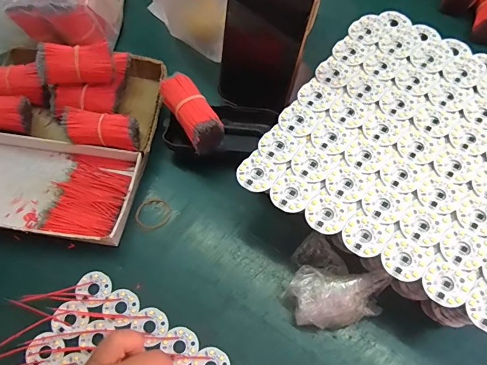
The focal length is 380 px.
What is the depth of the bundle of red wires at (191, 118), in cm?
34.2
